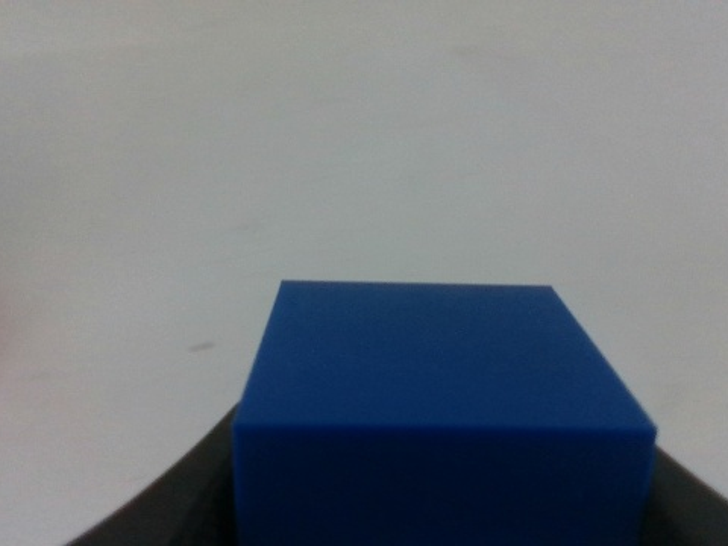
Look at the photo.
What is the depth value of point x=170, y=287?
12.4in
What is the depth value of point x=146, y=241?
12.4in
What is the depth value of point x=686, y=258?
12.2in
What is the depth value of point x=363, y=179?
12.4in
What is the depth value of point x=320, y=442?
3.7in
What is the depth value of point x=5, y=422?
12.3in
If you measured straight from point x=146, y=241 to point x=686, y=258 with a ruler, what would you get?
9.7in
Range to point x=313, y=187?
12.4in
